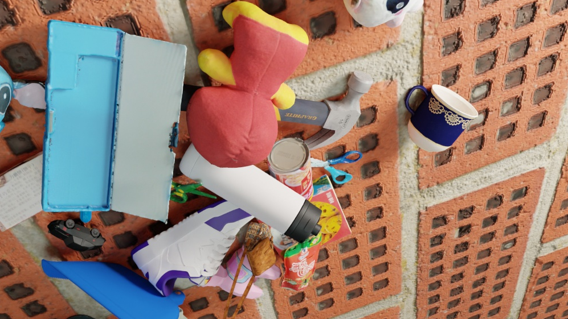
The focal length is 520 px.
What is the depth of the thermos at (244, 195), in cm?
80.5
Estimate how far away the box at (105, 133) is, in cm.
68.3
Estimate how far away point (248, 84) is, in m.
0.642
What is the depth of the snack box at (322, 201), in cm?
96.0
